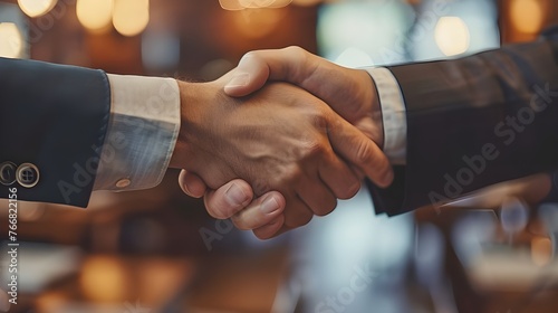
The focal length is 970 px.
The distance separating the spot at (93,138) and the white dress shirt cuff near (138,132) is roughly 3.2 centimetres.
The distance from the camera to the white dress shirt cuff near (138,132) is 66.1 centimetres.
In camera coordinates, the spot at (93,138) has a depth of 64.6 centimetres.
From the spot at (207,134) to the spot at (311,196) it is 9.4 centimetres.
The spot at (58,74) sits 65.2 centimetres from the camera.
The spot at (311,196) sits 72.8 centimetres from the camera.
